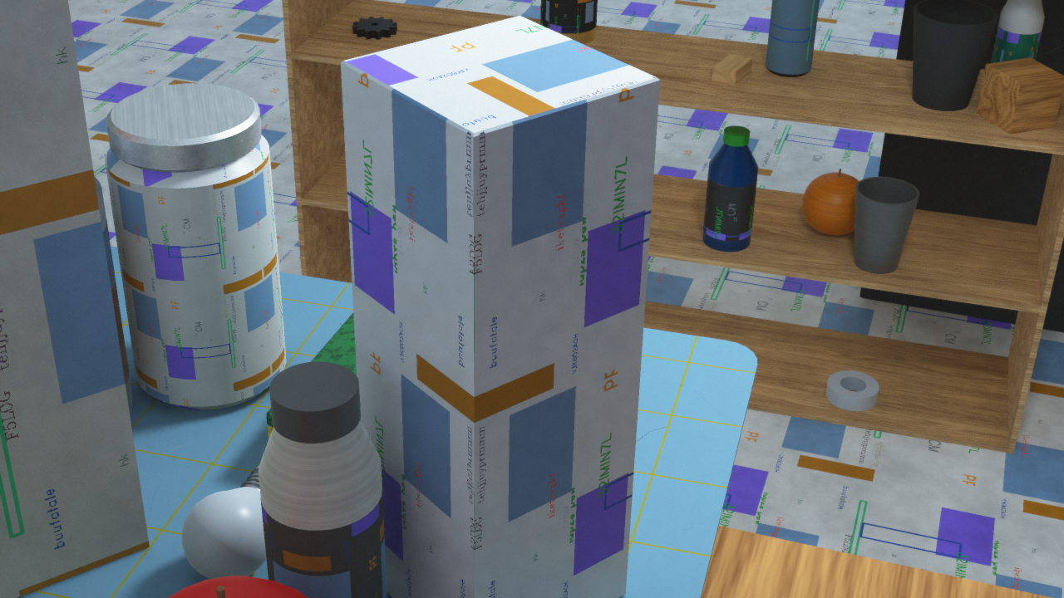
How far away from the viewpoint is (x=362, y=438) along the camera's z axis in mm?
500

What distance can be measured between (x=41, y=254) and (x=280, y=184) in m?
1.830

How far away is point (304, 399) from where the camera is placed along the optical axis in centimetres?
48.6

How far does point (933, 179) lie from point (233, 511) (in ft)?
5.003

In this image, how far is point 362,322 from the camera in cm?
51.2

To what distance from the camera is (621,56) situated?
1740mm

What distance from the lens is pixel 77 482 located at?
0.554m

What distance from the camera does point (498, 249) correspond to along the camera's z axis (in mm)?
446

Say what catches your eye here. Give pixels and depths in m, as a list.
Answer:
- bulb (227, 531): 0.552 m
- jar (196, 243): 0.621 m

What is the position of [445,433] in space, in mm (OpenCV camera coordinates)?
(-29, 45, 489)

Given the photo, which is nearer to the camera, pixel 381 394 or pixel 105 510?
pixel 381 394

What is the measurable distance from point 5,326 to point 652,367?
0.314m

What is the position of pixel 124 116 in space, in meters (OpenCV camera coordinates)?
(-0.173, -0.077, 0.620)

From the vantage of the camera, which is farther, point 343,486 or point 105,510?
point 105,510

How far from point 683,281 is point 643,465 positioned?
1.442 meters

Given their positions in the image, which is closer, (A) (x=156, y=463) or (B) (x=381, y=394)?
(B) (x=381, y=394)

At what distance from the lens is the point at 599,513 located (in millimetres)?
536

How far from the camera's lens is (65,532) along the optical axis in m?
0.561
